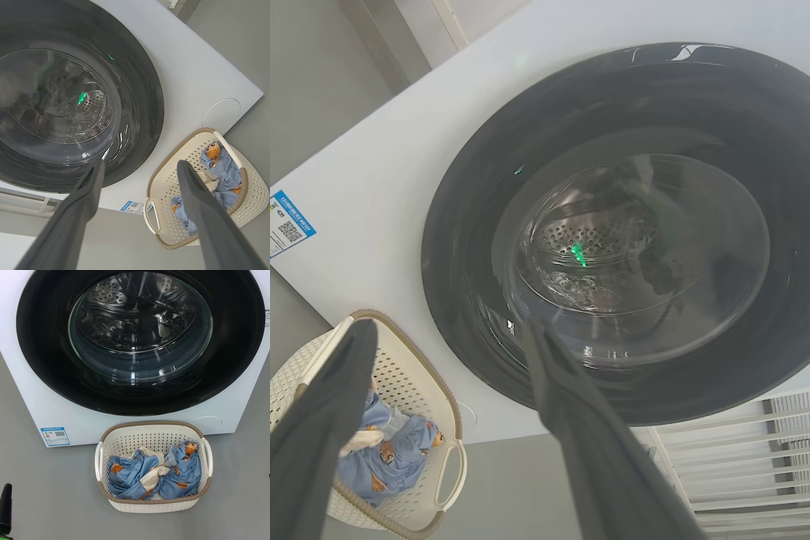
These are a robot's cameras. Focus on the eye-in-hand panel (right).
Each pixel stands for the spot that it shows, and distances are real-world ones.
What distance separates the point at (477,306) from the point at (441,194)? The point at (441,194) lies at a distance from the point at (477,306) of about 6.0 in.
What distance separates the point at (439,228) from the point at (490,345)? The point at (490,345) lies at a distance from the point at (439,228) of about 7.1 in.
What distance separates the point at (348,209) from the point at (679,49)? The point at (679,49) lies at a distance from the point at (348,209) of about 14.1 in.
